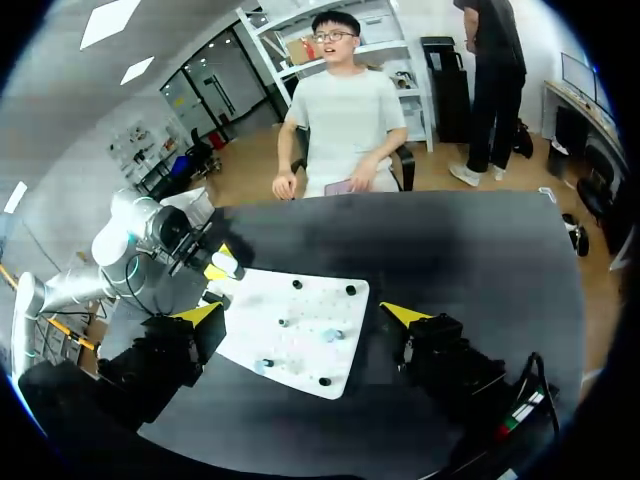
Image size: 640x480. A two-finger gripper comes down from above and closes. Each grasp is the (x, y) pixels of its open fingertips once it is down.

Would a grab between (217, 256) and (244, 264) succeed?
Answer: Yes

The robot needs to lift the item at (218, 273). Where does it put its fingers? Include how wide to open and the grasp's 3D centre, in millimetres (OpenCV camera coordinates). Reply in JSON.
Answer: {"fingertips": [[224, 279], [228, 244]], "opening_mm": 82, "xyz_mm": [-145, 49, 354]}

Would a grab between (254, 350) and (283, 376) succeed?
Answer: No

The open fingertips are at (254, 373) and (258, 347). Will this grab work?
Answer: No

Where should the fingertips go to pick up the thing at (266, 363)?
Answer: [[264, 374], [271, 351]]

